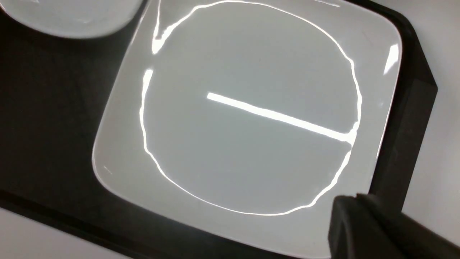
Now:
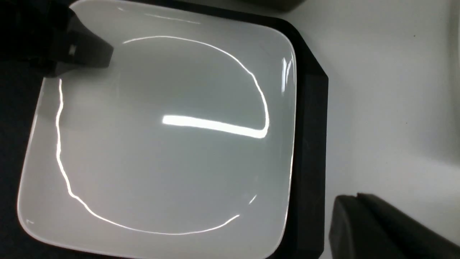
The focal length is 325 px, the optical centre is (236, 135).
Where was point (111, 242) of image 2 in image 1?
[174, 205]
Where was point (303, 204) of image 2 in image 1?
hidden
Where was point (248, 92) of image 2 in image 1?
[341, 82]
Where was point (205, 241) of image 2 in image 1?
[265, 227]
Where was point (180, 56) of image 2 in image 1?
[277, 30]
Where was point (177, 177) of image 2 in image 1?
[249, 156]
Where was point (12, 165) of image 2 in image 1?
[94, 108]
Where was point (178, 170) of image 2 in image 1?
[251, 148]
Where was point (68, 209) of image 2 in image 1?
[139, 163]
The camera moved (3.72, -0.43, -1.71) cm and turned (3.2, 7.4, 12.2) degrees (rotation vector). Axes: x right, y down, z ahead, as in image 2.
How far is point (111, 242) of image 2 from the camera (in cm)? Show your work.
Match in image 1: (174, 205)
Lens distortion: small
With the camera's turn undone = (174, 205) rotated by (-3.2, -7.4, -12.2) degrees = (147, 243)
Shift in x = 147 - 111 = 36 px
Pixels from centre = 147 - 236 = -89 px
Depth = (focal length × move right - pixels from centre × move ahead) / shift = (325 × 3.72 - (-89) × (-1.71)) / 36 = (1209 - 152.19) / 36 = 1056.81 / 36 = 29.4 cm
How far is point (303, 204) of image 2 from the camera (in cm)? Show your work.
Match in image 1: hidden, so can't triangulate
Depth ≈ 32.5 cm
